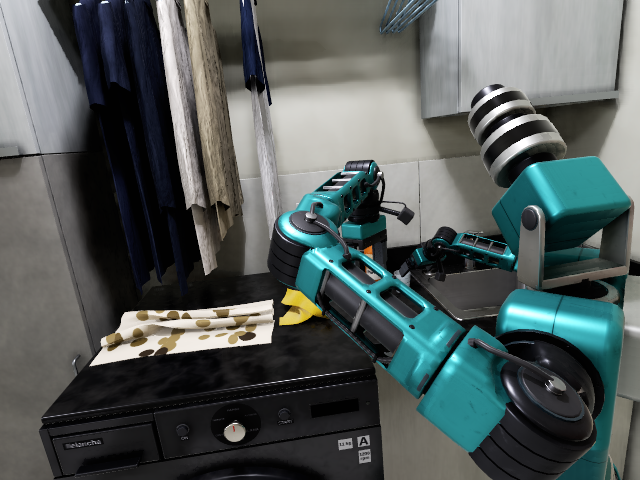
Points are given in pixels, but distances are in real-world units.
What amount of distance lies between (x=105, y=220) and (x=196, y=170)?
524 mm

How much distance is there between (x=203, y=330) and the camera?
3.380ft

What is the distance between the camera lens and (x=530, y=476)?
0.325 metres

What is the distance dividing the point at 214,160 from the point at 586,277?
33.81 inches

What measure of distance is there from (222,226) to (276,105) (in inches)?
22.68

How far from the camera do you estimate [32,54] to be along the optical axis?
1034 mm

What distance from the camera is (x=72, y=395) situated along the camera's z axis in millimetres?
803

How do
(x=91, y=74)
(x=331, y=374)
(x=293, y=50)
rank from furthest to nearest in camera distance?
(x=293, y=50) → (x=91, y=74) → (x=331, y=374)

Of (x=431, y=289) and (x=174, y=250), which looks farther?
(x=431, y=289)

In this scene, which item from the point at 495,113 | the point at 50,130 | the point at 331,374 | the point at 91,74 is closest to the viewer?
the point at 495,113

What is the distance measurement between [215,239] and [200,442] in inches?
25.99

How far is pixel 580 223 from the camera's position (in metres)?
0.473

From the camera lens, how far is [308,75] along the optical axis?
1.406 m

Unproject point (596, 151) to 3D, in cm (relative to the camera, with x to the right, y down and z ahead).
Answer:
(95.5, -30.6, 132.3)

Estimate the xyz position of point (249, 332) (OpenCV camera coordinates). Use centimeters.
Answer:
(-18.3, 24.0, 99.5)

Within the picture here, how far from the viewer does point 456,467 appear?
4.134 feet

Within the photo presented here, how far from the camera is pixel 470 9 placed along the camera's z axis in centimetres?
110.2

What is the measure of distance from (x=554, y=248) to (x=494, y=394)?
0.966 feet

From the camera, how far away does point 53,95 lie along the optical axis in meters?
1.112

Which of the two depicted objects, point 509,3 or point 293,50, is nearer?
point 509,3

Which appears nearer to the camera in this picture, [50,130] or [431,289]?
[50,130]

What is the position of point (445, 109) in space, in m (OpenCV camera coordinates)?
(0.416, -0.433, 1.270)

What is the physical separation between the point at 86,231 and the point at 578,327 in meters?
1.295
